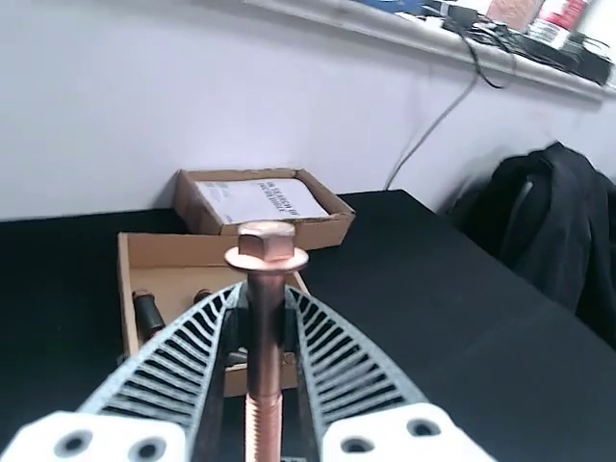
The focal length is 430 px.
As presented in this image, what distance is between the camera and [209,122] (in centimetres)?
47.9

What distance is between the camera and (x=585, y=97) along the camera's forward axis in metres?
0.96

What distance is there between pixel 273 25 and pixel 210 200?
20.2cm

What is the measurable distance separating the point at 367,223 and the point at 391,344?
0.25 metres

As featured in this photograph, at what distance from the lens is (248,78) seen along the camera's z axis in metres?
0.48

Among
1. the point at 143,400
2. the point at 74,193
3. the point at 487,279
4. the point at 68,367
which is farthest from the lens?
the point at 487,279

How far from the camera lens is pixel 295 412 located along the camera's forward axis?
0.33 m

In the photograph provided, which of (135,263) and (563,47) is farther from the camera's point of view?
(563,47)

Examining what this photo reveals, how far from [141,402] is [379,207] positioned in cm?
65.2

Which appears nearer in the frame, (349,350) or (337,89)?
(349,350)

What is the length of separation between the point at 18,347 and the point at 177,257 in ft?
0.47

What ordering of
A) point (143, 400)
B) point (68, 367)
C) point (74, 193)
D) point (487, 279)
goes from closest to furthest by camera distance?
point (143, 400) → point (68, 367) → point (74, 193) → point (487, 279)

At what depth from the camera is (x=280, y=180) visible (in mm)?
604

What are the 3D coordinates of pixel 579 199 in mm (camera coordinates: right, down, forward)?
(507, -63, 816)

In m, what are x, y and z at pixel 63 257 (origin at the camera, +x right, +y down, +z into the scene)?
(-0.237, 0.023, 0.421)

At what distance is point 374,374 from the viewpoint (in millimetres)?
93

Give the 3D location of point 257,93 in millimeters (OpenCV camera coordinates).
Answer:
(-59, -159, 496)

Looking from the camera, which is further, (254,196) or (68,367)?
(254,196)

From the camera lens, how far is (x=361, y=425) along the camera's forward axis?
7.7 centimetres

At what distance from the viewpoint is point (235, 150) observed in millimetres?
522

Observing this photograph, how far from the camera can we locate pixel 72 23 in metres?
0.35

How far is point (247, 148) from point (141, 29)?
18.0 centimetres

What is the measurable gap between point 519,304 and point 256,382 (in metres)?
0.51
